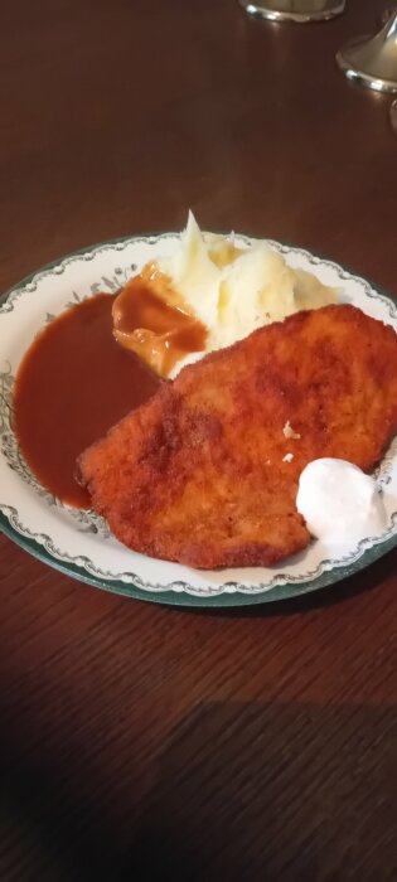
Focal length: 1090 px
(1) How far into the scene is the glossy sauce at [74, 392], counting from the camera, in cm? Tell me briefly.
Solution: Depth: 68.0 cm.
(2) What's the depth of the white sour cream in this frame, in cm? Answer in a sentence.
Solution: That's 59.4 cm.
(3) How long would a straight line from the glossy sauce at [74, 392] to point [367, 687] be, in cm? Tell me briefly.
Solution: Around 25.5 cm.
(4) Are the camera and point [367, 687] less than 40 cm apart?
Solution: No
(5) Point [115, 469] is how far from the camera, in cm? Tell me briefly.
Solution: 61.6 cm or so.
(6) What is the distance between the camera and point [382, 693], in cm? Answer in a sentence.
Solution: The camera is 56.5 cm from point [382, 693].
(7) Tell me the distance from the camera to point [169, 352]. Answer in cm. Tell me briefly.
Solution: Around 71.0 cm.
